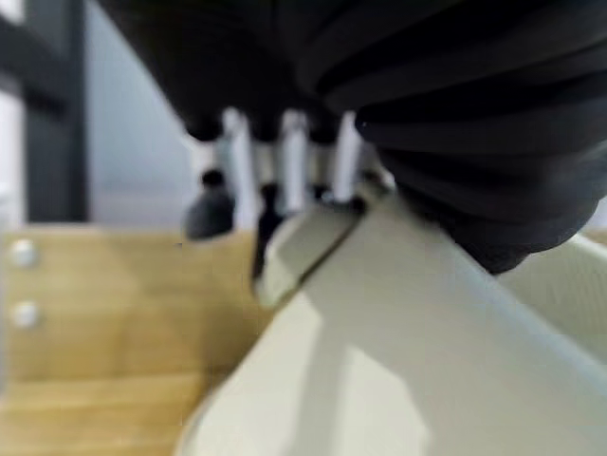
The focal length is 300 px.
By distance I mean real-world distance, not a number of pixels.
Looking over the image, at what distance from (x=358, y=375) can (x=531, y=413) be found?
4.7 centimetres

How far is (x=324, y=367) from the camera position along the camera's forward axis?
103 mm

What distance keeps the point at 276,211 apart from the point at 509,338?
0.091 metres

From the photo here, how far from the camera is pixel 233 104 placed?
0.089 meters

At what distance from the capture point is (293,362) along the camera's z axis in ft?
0.359

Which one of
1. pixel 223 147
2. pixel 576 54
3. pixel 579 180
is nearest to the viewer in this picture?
pixel 576 54

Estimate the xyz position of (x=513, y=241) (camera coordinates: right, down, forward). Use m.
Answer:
(0.060, -0.001, 0.088)

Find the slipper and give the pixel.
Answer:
[398,361]

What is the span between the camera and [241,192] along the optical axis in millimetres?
123

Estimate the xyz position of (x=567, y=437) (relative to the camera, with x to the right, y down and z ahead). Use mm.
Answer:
(67, 50, 76)

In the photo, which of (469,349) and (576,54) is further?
(469,349)

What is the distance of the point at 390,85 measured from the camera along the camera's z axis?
63 millimetres

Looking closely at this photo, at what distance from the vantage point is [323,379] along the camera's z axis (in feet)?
0.333

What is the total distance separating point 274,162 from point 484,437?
0.108m

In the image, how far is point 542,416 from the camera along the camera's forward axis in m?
0.079

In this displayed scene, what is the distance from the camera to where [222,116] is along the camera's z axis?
0.311 feet

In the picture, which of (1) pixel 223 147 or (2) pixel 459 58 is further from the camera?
(1) pixel 223 147

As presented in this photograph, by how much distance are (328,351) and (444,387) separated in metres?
0.037
